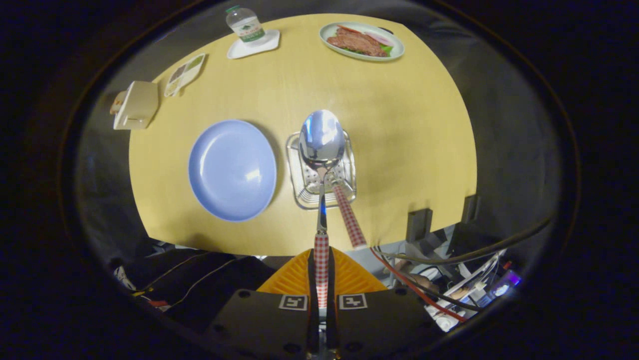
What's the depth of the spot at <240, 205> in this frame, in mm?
The spot at <240, 205> sits about 279 millimetres away.

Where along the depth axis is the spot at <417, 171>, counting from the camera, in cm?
It's 26.9 centimetres away.

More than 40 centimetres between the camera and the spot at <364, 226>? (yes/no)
no

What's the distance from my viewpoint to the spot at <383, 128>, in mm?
I'd estimate 263 millimetres.

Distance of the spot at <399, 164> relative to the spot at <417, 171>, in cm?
It's about 4.0 centimetres.

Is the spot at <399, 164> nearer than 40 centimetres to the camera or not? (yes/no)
yes

